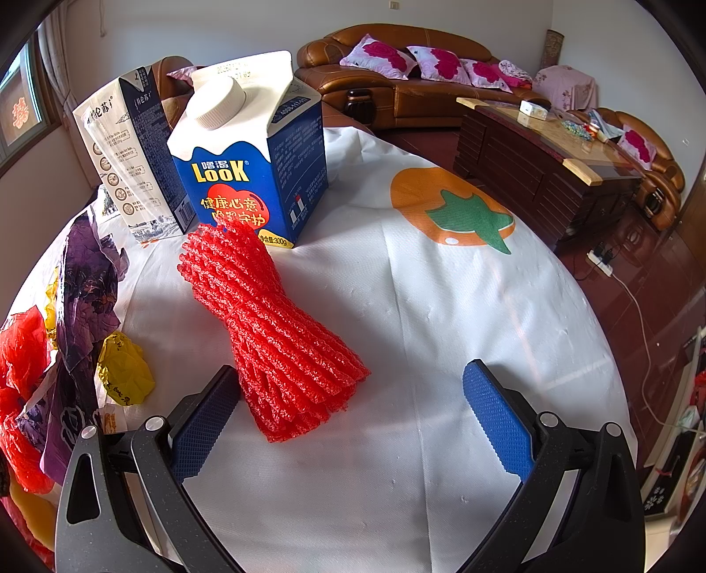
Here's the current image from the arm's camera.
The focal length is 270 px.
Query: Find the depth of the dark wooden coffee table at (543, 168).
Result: ~81.9 cm
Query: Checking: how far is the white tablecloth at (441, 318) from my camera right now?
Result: ~12.5 cm
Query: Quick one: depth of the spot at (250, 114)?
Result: ~10.3 cm
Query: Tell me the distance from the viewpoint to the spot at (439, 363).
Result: ~11.2 cm
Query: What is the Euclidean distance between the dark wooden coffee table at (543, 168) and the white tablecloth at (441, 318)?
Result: ~113.7 cm
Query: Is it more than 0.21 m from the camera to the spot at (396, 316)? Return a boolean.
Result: false
